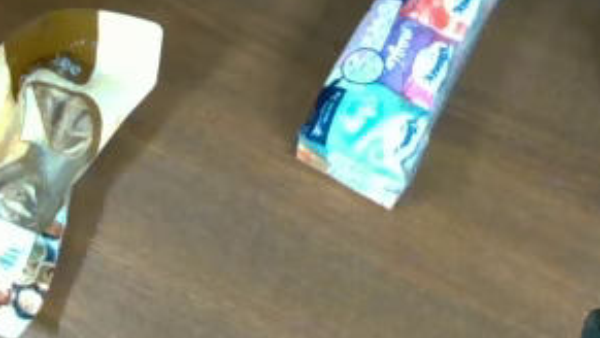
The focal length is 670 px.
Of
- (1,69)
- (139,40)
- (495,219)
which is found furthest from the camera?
(495,219)

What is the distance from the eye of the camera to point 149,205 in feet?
1.467

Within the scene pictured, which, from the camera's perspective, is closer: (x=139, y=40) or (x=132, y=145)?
(x=139, y=40)

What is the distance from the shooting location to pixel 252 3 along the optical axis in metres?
0.498

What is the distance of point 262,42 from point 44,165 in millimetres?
178

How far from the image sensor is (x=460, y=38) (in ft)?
1.421

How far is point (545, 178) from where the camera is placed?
466 millimetres

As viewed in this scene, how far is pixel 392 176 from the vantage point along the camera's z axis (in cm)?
41.0

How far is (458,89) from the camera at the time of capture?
0.483 metres

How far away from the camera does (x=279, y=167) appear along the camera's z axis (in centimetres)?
45.9

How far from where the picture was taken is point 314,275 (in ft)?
1.439

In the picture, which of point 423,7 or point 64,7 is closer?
point 423,7

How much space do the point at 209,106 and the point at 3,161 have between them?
14.4cm

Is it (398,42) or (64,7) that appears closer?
(398,42)

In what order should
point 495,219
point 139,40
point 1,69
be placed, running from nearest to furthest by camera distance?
1. point 1,69
2. point 139,40
3. point 495,219

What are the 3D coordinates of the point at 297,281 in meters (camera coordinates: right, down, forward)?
(-0.003, 0.071, 0.437)

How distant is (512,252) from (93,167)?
283 millimetres

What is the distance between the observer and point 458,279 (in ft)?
1.453

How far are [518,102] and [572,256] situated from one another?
0.109 meters

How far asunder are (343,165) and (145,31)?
153 millimetres

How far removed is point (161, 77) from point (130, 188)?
8.5 centimetres

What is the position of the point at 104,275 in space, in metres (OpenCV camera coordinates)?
(-0.128, 0.069, 0.432)

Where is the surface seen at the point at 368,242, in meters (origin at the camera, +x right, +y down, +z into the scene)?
(0.043, 0.047, 0.447)
